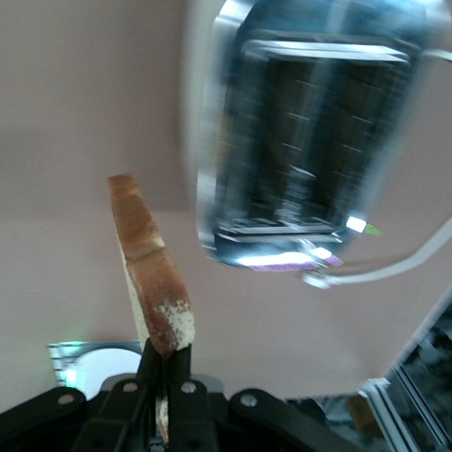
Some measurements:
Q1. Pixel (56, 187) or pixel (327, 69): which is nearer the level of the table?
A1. Pixel (56, 187).

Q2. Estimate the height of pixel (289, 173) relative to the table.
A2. Approx. 173 millimetres.

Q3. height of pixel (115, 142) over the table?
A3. Approx. 0 millimetres.

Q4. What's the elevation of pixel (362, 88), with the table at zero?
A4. Approx. 159 millimetres.

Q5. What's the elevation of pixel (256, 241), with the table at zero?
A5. Approx. 178 millimetres.

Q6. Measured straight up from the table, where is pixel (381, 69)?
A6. Approx. 173 millimetres.

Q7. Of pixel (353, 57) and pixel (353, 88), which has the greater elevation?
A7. Pixel (353, 57).

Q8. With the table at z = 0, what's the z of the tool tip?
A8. Approx. 331 millimetres.

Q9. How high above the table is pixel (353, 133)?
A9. Approx. 161 millimetres.

